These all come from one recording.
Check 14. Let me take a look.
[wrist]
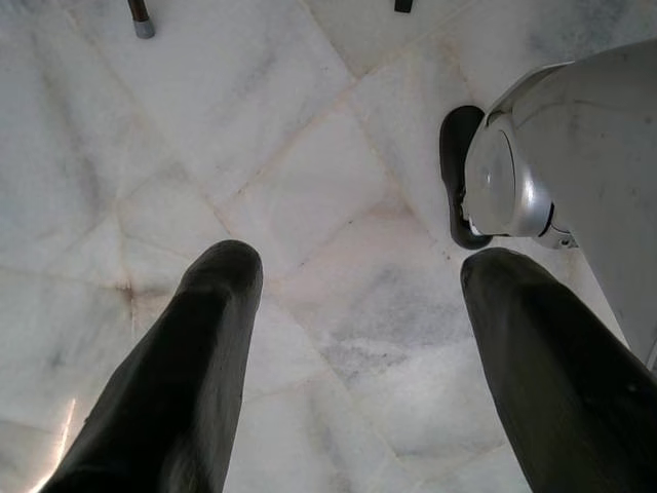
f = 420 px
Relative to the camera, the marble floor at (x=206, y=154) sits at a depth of 0.625 m.
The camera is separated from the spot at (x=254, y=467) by 0.725 m.
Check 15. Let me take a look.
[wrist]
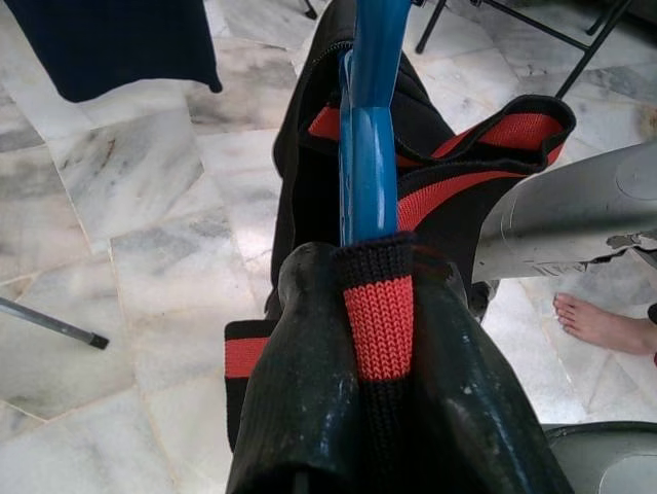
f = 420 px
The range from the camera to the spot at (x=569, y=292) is 1.002 m.
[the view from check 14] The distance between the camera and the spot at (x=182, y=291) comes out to 0.077 m.
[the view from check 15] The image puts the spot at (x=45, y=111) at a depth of 1.057 m.
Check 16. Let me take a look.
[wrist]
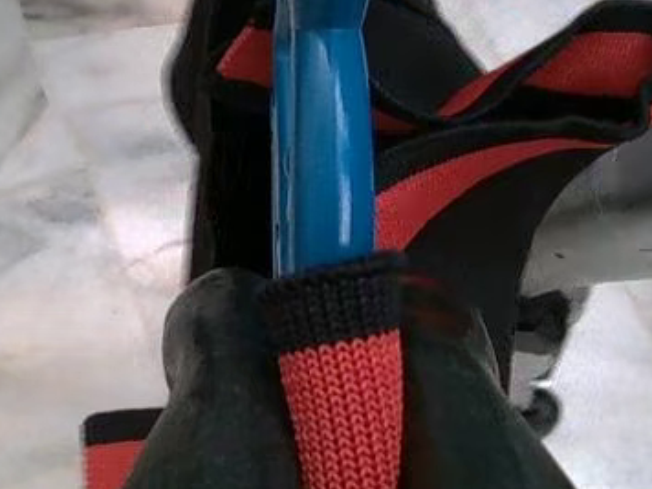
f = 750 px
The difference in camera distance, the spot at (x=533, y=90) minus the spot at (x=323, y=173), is 0.049 m.
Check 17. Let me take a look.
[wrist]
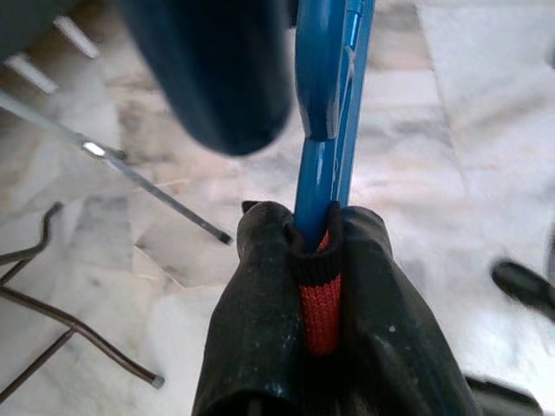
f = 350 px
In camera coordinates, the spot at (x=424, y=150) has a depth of 0.887 m.
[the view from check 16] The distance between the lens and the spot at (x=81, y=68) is 1.029 m.
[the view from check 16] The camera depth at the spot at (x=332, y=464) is 0.060 m.
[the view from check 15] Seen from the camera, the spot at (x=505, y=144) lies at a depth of 0.117 m.
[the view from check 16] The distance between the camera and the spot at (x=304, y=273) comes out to 0.064 m.
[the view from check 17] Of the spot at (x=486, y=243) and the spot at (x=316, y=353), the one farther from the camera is the spot at (x=486, y=243).
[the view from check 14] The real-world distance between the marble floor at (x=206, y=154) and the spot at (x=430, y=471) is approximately 0.619 m.
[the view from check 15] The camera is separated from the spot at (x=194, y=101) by 1.111 m.
